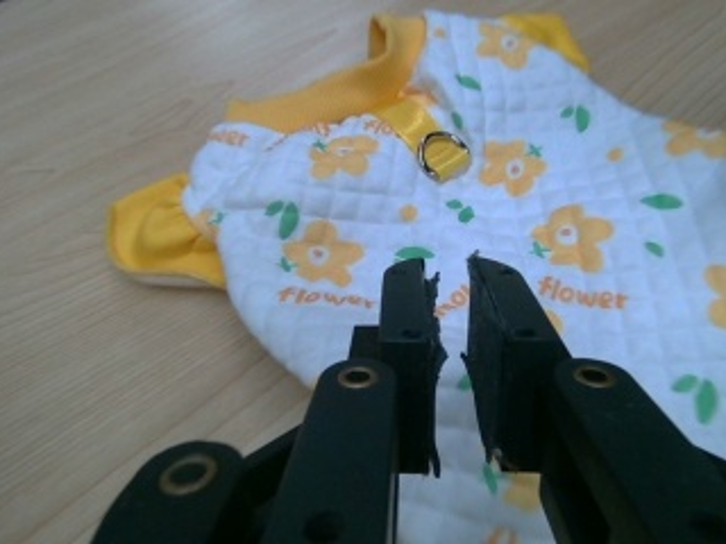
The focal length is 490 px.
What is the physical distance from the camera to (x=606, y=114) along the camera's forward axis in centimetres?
21.5

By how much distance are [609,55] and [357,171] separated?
0.564ft

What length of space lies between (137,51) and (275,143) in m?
0.150

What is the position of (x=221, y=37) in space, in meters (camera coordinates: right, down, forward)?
(-0.084, -0.141, 0.300)

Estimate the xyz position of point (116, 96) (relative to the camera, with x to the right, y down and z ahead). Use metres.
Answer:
(-0.132, -0.095, 0.274)

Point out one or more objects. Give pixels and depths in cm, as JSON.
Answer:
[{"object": "yellow strap", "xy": [443, 153], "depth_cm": 20.6}]

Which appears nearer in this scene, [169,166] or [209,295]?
[209,295]

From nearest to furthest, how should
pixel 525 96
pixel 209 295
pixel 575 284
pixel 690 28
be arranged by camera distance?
pixel 575 284 < pixel 209 295 < pixel 525 96 < pixel 690 28

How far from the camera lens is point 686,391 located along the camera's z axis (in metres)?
0.145

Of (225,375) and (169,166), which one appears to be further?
(169,166)

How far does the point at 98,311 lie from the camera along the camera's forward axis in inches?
7.74

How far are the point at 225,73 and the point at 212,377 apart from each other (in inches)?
7.10

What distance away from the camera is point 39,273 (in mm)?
210

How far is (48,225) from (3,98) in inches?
4.31

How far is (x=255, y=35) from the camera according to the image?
0.299m

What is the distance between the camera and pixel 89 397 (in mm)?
176

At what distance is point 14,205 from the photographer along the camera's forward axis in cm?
23.4

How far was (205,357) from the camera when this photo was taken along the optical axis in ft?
0.594
